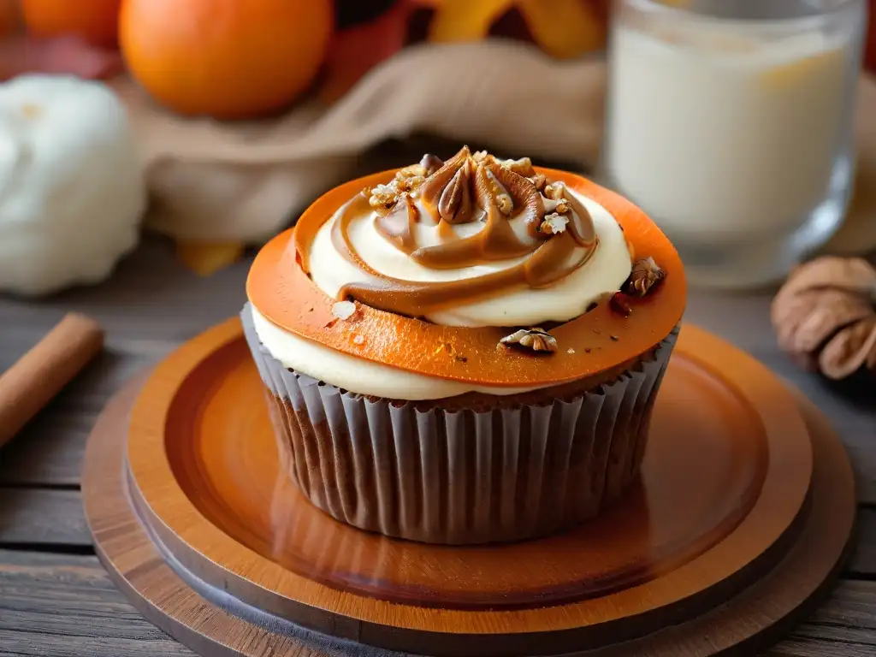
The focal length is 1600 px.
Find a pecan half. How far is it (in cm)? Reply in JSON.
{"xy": [532, 340], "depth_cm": 28.3}
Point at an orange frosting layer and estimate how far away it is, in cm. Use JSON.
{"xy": [464, 342], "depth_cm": 28.5}
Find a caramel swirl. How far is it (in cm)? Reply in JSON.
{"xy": [453, 206], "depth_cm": 29.6}
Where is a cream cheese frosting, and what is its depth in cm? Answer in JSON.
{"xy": [454, 264], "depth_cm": 29.0}
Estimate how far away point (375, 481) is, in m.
0.302
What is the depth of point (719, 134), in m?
0.393
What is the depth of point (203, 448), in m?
0.331
